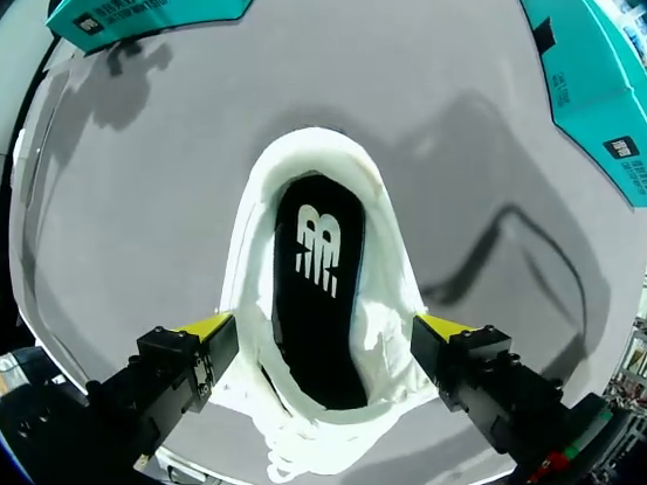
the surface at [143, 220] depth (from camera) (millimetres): 202
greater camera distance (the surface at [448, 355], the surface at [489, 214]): surface at [489, 214]
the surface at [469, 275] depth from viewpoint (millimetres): 199
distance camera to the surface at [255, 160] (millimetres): 196
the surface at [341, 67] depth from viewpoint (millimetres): 187
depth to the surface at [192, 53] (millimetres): 187
